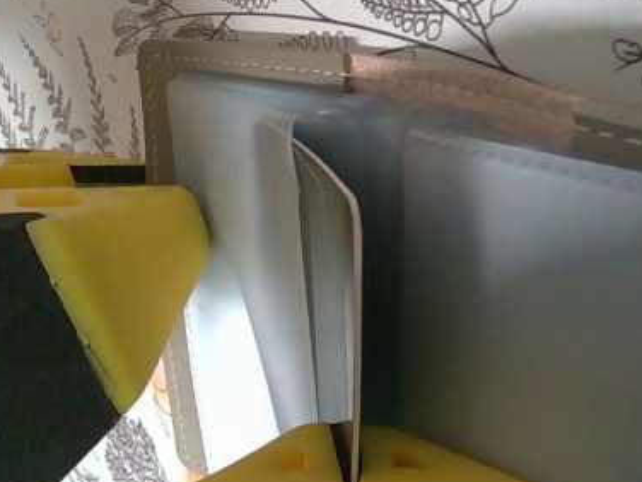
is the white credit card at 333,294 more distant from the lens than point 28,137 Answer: no
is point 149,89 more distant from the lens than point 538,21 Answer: yes
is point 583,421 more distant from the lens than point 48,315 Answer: no
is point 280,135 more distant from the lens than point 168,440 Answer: no
